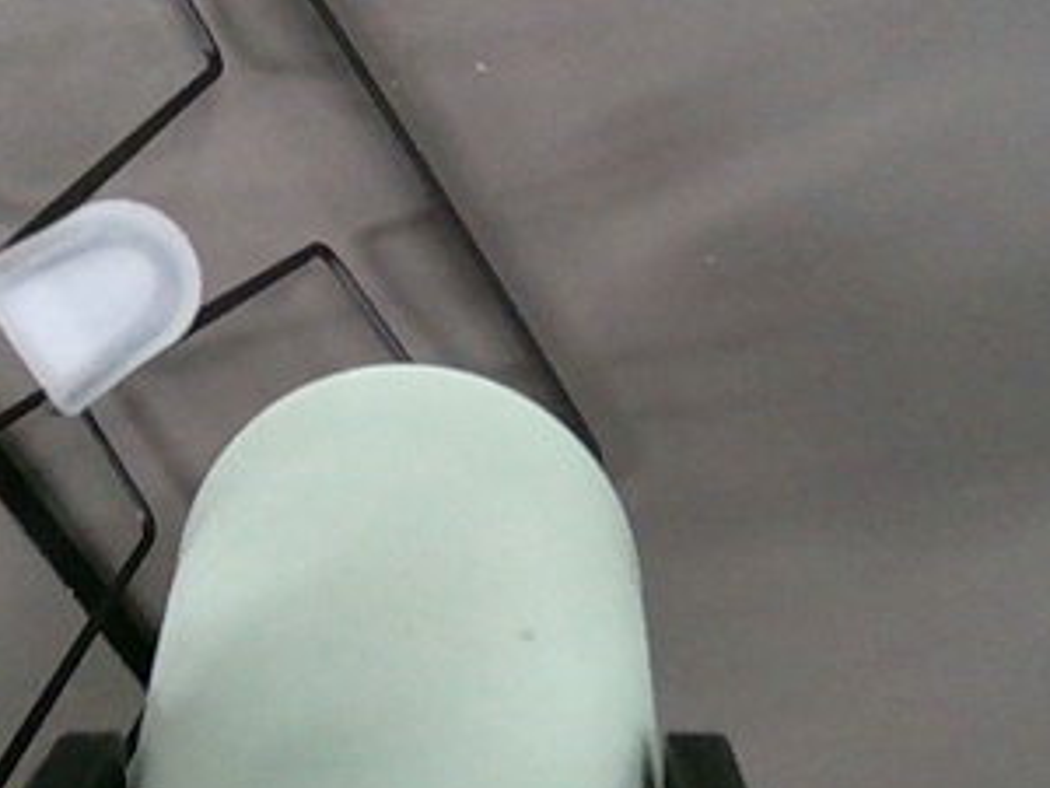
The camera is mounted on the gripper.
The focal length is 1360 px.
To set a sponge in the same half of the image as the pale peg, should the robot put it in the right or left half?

left

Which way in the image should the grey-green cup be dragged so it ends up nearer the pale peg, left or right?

left

